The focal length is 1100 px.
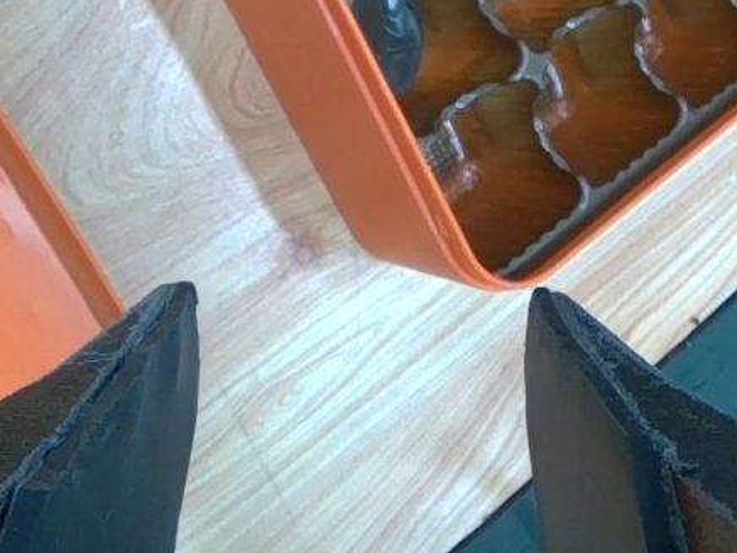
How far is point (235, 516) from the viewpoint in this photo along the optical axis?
0.33 meters

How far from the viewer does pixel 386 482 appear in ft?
1.15

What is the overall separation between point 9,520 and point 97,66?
8.88 inches

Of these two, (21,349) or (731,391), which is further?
(731,391)

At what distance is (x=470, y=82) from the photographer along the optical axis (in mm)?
301

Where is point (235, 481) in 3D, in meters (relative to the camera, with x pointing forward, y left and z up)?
(0.324, 0.039, -0.059)

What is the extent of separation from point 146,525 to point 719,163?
1.083 feet

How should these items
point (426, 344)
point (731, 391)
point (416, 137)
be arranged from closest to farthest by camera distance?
point (416, 137) < point (426, 344) < point (731, 391)

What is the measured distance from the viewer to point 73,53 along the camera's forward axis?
281 mm

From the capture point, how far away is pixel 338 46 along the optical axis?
26.1 centimetres

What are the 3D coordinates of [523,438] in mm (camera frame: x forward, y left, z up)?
(375, -52, -54)

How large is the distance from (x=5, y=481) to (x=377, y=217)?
0.747ft

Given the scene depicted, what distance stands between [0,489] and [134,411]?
0.088 feet

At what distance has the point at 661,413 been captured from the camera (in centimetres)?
10.1

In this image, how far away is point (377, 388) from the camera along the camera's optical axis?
1.126 ft

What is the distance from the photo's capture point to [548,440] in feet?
0.43

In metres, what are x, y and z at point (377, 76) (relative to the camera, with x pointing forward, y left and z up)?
(0.259, -0.002, 0.048)

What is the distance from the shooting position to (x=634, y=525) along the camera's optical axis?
0.09m

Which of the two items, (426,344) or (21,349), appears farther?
(426,344)

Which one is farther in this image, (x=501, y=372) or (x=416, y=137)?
(x=501, y=372)

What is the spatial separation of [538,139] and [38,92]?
5.34 inches

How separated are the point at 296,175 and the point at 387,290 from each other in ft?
0.16

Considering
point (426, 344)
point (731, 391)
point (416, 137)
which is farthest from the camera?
point (731, 391)
